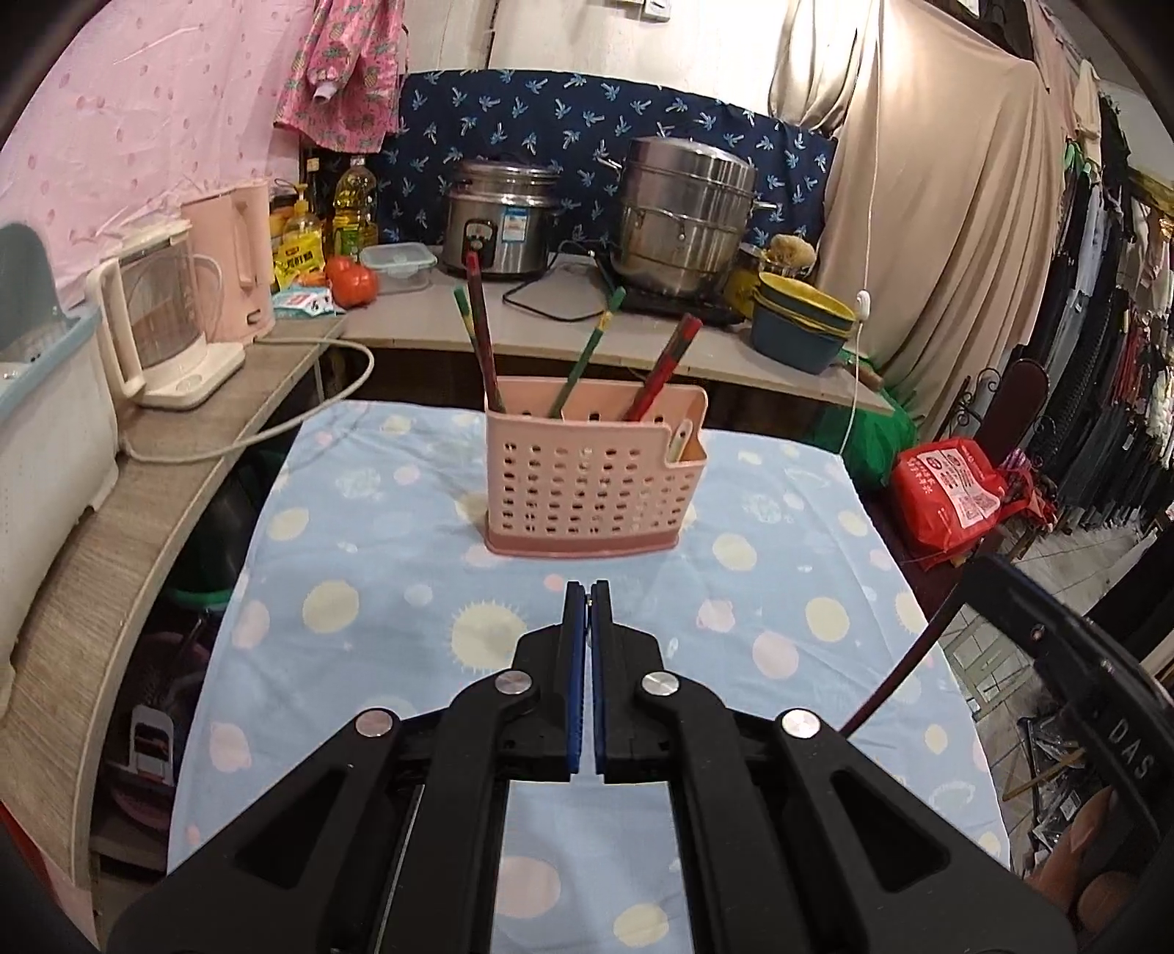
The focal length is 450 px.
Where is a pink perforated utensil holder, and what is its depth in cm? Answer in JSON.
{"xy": [588, 481], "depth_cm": 35.7}
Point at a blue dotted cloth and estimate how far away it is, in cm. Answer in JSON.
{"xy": [373, 594], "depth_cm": 34.2}
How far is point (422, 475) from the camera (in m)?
0.462
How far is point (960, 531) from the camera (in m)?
0.796
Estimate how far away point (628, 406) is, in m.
0.390
